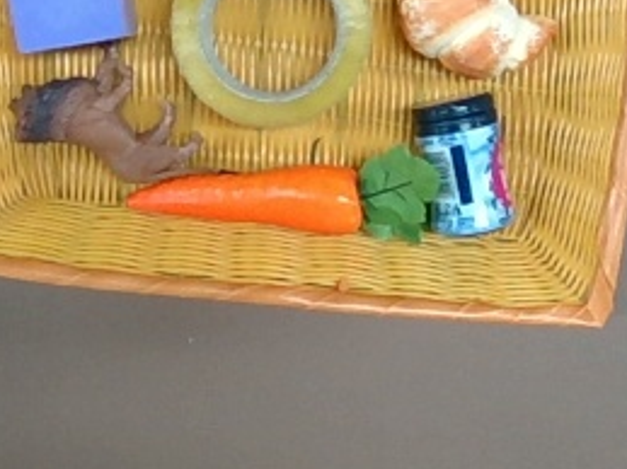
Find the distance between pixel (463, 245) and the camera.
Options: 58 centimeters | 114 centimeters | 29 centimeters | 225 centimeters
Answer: 58 centimeters
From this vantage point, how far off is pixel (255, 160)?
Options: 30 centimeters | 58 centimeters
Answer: 58 centimeters
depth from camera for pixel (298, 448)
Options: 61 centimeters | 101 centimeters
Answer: 61 centimeters
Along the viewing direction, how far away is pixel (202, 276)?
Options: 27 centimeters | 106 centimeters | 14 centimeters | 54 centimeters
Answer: 54 centimeters
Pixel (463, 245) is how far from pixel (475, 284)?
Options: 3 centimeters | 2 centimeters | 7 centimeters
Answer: 3 centimeters
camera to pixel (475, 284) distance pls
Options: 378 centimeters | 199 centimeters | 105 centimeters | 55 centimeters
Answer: 55 centimeters
